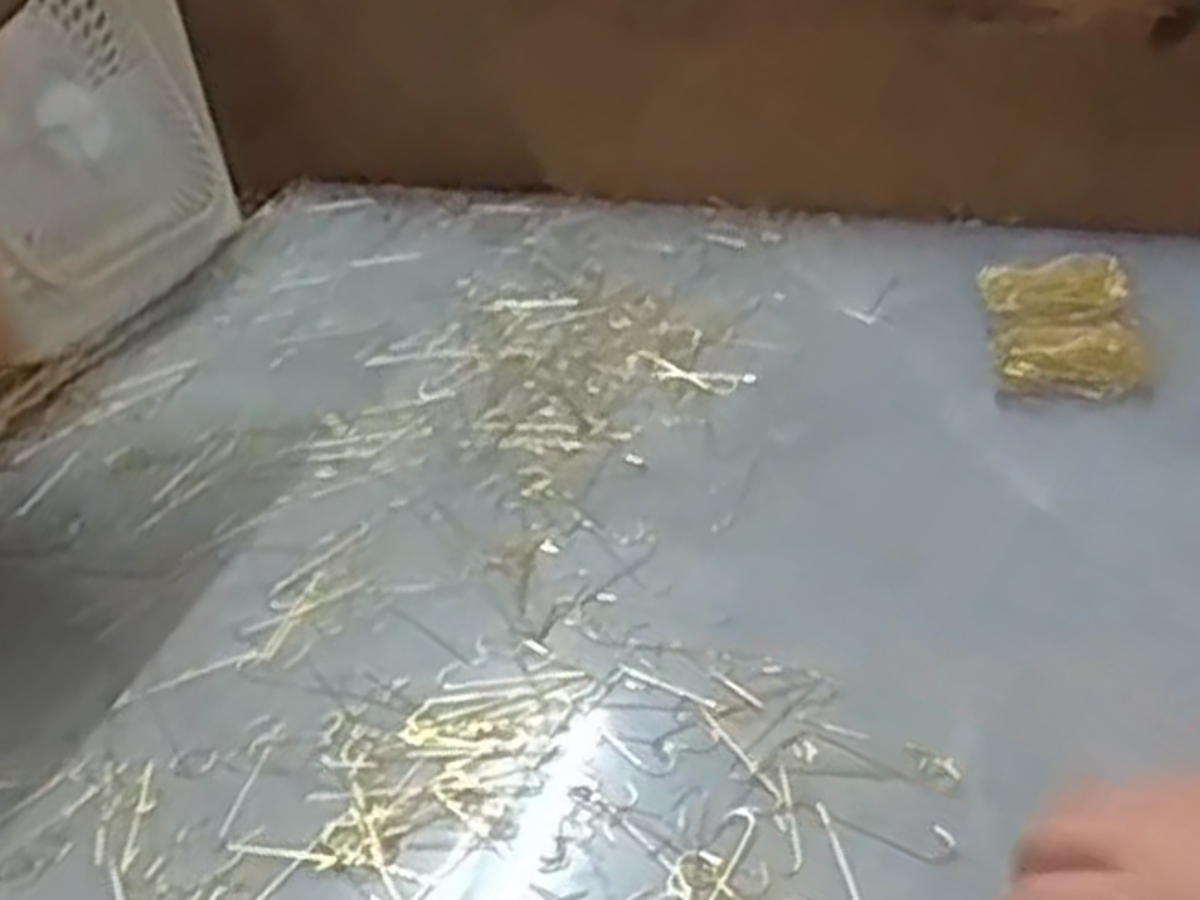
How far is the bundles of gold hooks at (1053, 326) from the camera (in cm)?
71.2
